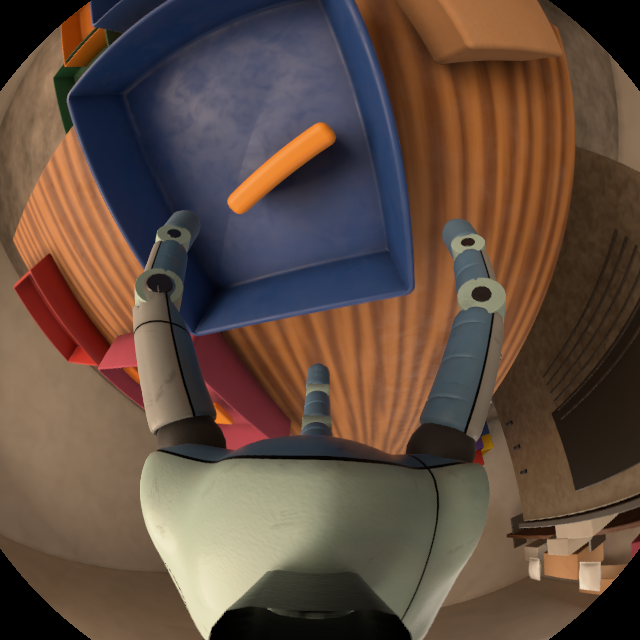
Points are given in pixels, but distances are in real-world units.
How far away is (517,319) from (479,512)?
64.4 cm

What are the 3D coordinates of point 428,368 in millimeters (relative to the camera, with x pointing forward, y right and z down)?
(593, 297, 133)

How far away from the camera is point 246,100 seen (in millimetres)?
202

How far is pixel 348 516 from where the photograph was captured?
0.021 metres

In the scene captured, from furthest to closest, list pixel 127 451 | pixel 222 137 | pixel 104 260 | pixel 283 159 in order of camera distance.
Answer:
1. pixel 127 451
2. pixel 104 260
3. pixel 222 137
4. pixel 283 159

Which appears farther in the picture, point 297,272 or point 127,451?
point 127,451

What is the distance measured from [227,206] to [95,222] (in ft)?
1.076

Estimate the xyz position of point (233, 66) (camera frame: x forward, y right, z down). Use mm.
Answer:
(163, -111, -327)

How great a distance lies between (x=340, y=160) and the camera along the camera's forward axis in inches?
10.45

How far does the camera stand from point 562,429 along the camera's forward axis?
739mm

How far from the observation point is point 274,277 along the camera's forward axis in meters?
0.389

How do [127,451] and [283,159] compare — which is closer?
[283,159]

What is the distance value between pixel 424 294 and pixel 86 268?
31.05 inches

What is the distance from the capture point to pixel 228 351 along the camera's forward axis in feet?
1.715

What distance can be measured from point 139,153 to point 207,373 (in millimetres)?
420

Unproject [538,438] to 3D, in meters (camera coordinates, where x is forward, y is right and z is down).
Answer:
(0.972, 1.485, 0.805)

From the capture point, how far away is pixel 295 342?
0.526m

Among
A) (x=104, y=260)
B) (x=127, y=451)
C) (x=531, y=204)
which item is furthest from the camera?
(x=127, y=451)

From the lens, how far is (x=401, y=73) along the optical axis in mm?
175

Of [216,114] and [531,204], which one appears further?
[531,204]

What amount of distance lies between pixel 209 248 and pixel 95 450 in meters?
3.997

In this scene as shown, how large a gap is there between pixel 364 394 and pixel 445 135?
26.23 inches

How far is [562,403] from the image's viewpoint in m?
0.777
